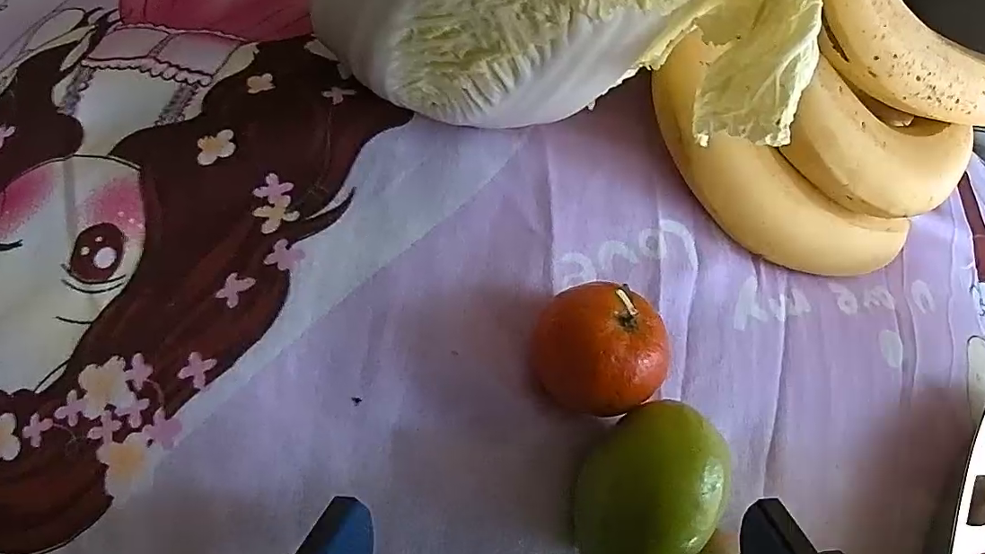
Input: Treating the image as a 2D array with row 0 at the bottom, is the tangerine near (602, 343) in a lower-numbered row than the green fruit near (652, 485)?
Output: no
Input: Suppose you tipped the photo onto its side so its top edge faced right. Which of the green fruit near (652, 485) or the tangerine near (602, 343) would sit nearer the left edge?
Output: the green fruit
